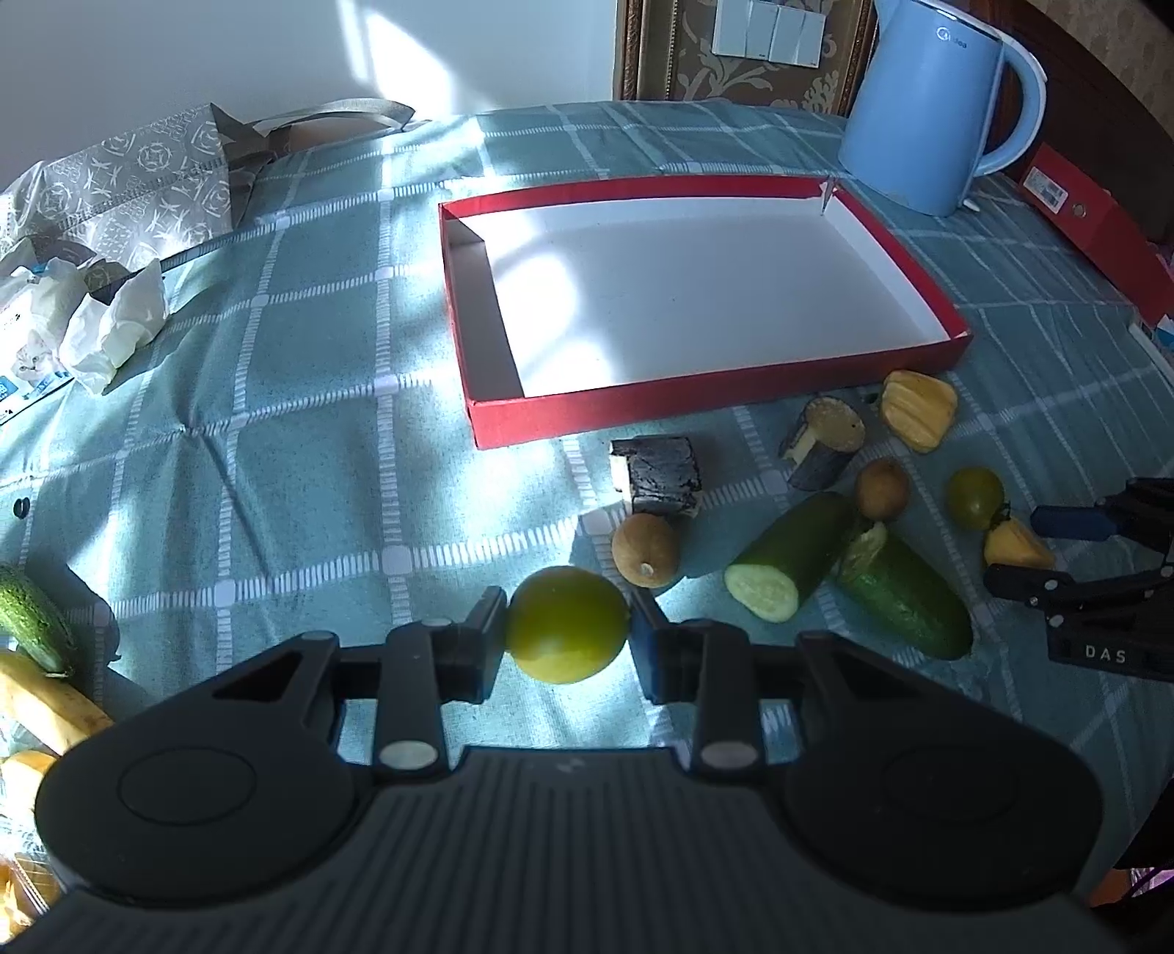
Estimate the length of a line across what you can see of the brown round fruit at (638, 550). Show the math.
Real size: about 2.7 cm
Opposite edges: (612, 550), (679, 550)
Size in pixels = 679 - 612 = 67 px
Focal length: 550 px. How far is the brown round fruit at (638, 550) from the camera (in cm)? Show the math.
Depth = focal length * real size / size in pixels = 550 * 2.7 / 67 = 22.2 cm
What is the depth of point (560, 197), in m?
0.345
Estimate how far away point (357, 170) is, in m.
0.421
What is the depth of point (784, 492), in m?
0.251
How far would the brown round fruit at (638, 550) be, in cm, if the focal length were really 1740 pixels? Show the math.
Depth = focal length * real size / size in pixels = 1740 * 2.7 / 67 = 70.1 cm
